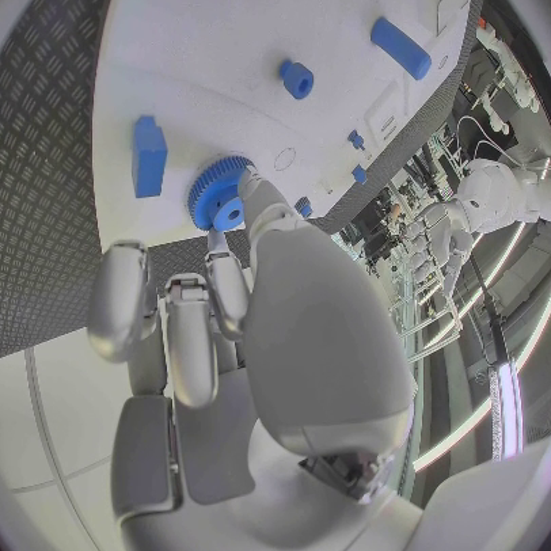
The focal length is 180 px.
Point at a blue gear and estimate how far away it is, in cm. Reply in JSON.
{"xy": [213, 200], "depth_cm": 12.9}
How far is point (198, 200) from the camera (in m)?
0.119
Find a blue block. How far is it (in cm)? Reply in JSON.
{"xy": [148, 148], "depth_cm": 5.9}
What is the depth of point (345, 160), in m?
0.241
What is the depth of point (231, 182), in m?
0.126
